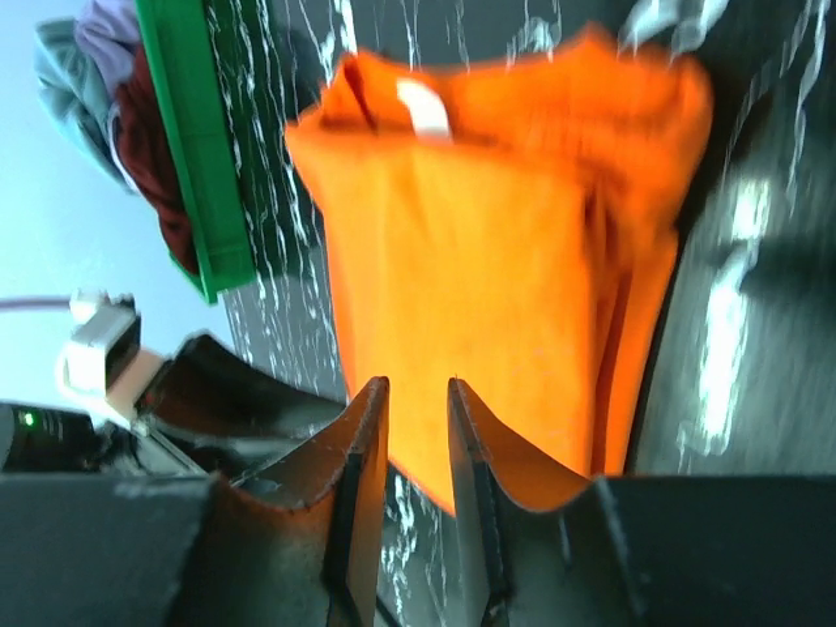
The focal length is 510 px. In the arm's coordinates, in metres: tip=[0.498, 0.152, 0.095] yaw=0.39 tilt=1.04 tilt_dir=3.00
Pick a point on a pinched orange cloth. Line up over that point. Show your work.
Pinched orange cloth: pixel (503, 251)
Where the gripper would land: (562, 332)
Error right in the picture ~ -0.029 m
Error up in the picture ~ 0.023 m
Picture right, in the arm's axes = (cos(yaw), sin(yaw)) = (cos(0.39), sin(0.39)) = (0.925, 0.380)
Picture up, in the arm's axes = (-sin(yaw), cos(yaw)) = (-0.380, 0.925)
Move = error right * picture right + error up * picture up = -0.029 * (0.925, 0.380) + 0.023 * (-0.380, 0.925) = (-0.036, 0.010) m
Goal = tip + move = (0.498, 0.152) + (-0.036, 0.010) = (0.462, 0.162) m
Distance to move = sqrt((-0.036)**2 + 0.010**2) = 0.037 m
Lined up before the move (within 0.02 m)? 0.037 >= 0.02, so no
